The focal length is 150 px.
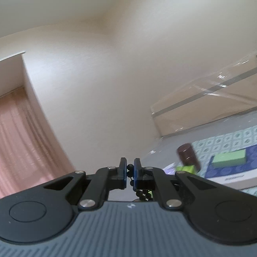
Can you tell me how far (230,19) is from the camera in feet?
2.750

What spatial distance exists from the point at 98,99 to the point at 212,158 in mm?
1279

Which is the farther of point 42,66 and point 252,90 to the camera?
point 42,66

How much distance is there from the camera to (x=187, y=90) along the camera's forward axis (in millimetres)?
1505

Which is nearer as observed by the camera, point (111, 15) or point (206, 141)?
point (206, 141)

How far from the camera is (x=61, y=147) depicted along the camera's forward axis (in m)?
1.264

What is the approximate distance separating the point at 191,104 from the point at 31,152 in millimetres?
2101

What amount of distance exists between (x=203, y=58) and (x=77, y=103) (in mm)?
1381

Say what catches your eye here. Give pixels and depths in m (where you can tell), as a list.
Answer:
- blue-and-white box (239, 170): 0.522 m
- black bead string (129, 171)

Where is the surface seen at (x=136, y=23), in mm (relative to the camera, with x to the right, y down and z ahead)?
(97, -1386, 1587)

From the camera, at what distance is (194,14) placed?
3.495 feet

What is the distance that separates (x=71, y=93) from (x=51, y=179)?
1186mm

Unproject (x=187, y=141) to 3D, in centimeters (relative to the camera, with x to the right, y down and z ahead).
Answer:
(57.4, 13.2, 135.9)

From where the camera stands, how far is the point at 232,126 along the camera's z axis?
1034mm

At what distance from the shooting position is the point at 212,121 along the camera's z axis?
1.391 metres

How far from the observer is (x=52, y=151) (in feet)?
5.795

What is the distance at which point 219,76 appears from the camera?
1.170 meters

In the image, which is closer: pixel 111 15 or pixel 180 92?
pixel 180 92
